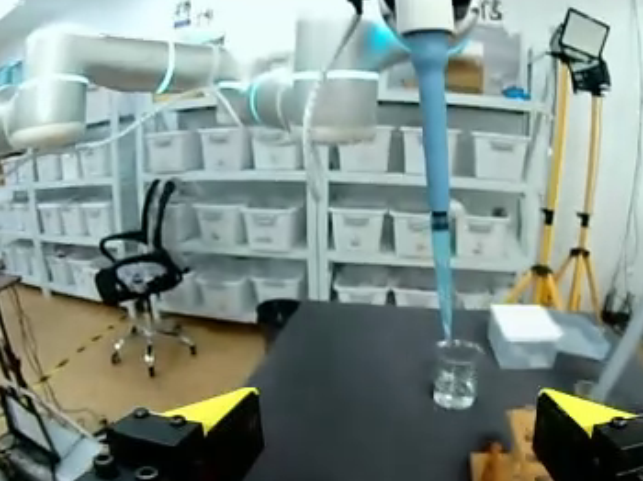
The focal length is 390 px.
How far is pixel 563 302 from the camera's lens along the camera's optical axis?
2130 millimetres

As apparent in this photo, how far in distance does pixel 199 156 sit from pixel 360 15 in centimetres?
206.7

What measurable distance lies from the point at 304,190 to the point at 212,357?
1.095m

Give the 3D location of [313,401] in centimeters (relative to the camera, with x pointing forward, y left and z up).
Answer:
(52.4, 1.9, -22.8)

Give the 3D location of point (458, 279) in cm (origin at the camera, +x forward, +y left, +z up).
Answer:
(216.8, -79.9, -23.1)

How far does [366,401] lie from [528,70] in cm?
229.3

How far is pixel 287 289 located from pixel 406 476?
184.4cm

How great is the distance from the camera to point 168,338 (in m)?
2.206

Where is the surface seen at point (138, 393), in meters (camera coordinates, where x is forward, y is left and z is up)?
(1.667, 0.941, -0.725)

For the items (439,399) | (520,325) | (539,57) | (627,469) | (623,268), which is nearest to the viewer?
(627,469)

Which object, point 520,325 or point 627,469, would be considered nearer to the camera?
point 627,469

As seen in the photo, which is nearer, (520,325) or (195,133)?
(520,325)

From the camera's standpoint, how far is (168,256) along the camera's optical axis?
1.894 meters

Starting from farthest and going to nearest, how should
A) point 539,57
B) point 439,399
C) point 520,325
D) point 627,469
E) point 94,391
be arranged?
point 539,57, point 94,391, point 520,325, point 439,399, point 627,469

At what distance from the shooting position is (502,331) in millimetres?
571

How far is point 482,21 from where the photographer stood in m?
2.012

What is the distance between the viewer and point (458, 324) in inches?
29.10

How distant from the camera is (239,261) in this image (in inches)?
97.87

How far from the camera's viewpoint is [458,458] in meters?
0.389

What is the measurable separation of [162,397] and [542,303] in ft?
6.473

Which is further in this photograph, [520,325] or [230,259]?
[230,259]

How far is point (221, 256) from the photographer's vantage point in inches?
102.10

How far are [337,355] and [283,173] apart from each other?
4.873 ft
